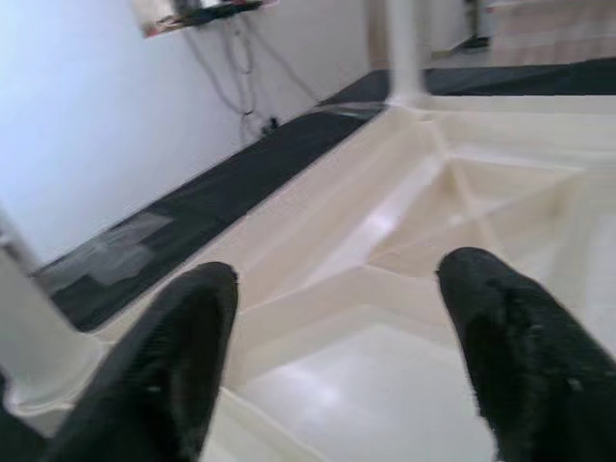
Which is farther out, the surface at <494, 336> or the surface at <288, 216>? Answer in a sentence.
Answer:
Ranking the surface at <494, 336> and the surface at <288, 216> by depth, the farther comes out as the surface at <288, 216>.
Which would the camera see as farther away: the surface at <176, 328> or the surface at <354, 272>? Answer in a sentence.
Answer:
Of the pair the surface at <176, 328> and the surface at <354, 272>, the one farther out is the surface at <354, 272>.
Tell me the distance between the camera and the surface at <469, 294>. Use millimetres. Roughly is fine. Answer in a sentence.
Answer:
In this image, the depth of the surface at <469, 294> is roughly 85 mm.
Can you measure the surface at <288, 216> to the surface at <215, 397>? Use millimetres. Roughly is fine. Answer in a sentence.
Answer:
The straight-line distance between the surface at <288, 216> and the surface at <215, 397> is 281 mm.
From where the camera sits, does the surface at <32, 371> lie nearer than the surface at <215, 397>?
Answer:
No.
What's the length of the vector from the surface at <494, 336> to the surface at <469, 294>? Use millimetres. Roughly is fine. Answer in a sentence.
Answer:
The real-world distance between the surface at <494, 336> and the surface at <469, 294> is approximately 14 mm.
